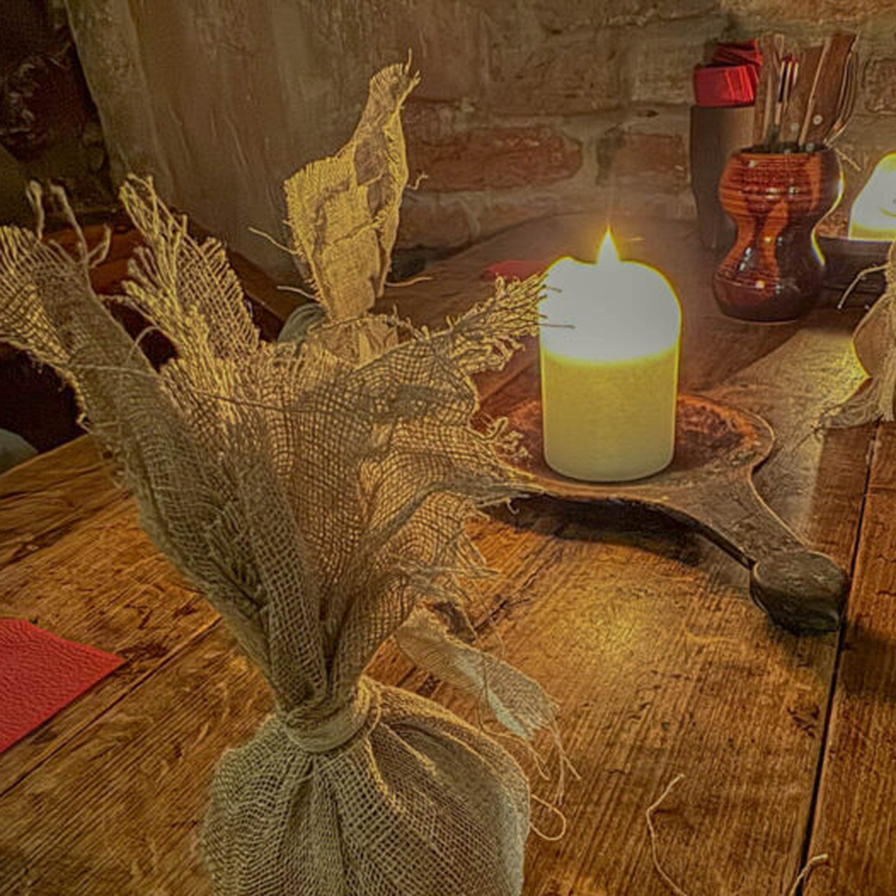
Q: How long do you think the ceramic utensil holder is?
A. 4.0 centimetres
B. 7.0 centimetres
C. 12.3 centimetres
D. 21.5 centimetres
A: C. 12.3 centimetres
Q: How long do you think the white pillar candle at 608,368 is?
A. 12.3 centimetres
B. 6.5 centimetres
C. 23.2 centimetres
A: A. 12.3 centimetres
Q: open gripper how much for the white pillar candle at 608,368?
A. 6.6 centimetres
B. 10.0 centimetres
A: A. 6.6 centimetres
